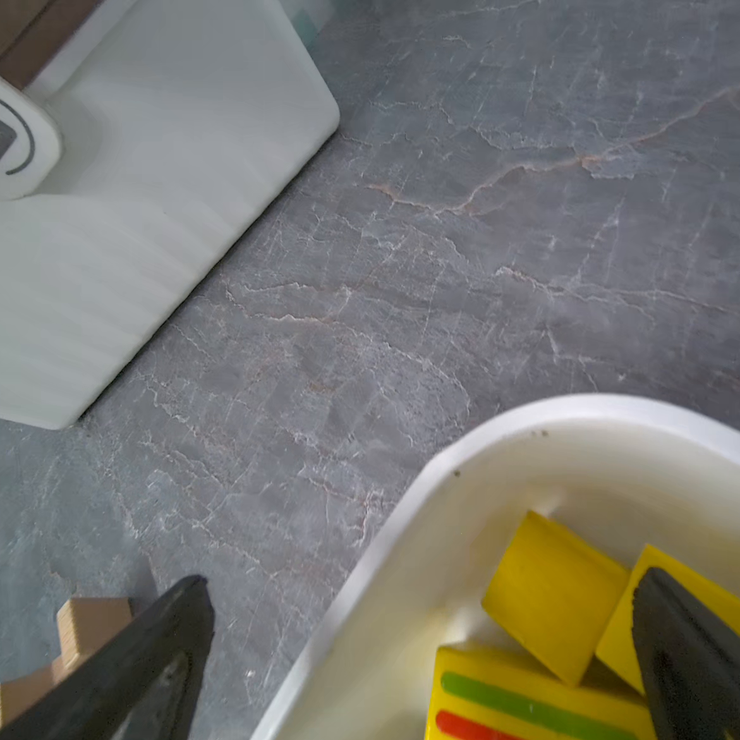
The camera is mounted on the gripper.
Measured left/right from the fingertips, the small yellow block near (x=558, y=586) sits 39 mm to the right.
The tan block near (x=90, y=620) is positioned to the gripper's left.
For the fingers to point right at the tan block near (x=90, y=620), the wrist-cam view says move down.
